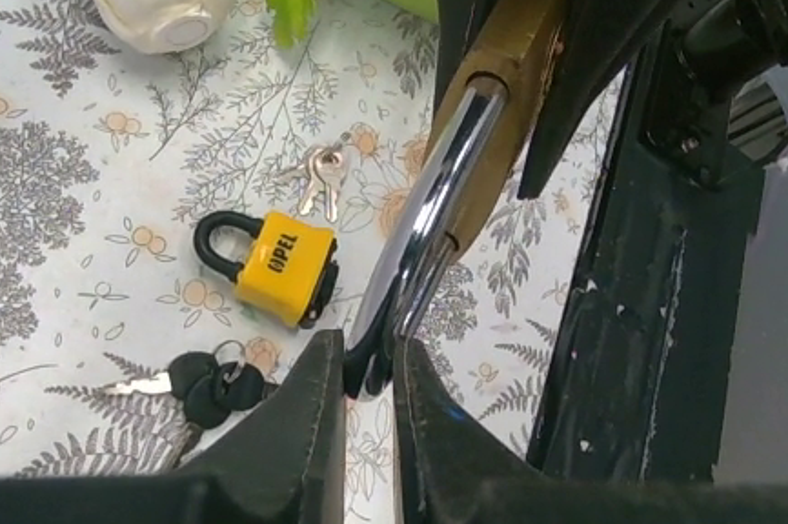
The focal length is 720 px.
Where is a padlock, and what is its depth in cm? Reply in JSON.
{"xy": [288, 275], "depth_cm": 33.3}
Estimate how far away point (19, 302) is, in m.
0.309
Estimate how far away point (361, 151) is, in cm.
40.3
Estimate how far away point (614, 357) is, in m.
0.435
